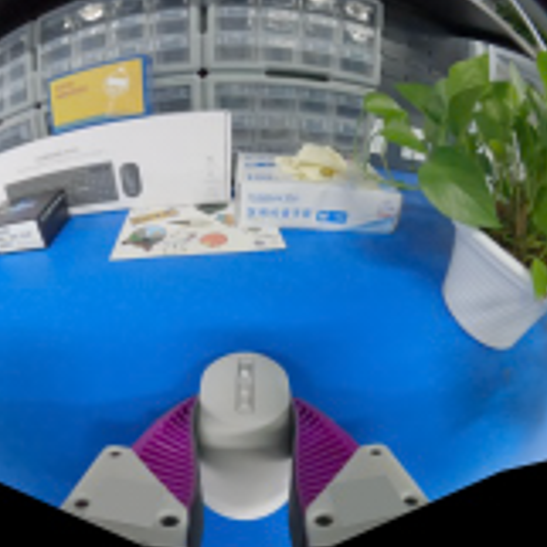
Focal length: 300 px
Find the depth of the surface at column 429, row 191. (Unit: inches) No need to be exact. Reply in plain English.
From where the picture was taken, the surface at column 429, row 191 is about 8 in away.
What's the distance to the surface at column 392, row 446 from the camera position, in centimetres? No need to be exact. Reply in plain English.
The surface at column 392, row 446 appears at a camera distance of 17 cm.
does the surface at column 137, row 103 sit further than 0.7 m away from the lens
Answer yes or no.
no
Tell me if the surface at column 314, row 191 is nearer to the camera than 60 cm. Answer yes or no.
yes
